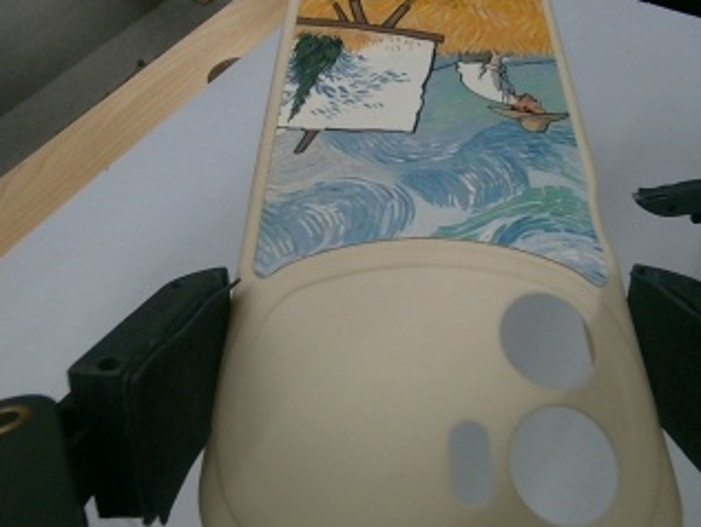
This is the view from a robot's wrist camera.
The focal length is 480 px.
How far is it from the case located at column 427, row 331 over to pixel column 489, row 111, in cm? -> 5.1 centimetres
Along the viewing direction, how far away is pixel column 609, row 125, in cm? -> 35.0 centimetres
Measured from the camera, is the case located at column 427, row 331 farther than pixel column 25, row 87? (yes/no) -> no
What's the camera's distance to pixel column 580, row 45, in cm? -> 39.5 centimetres
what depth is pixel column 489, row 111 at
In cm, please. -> 10.1 centimetres
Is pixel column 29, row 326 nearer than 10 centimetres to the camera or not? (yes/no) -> no
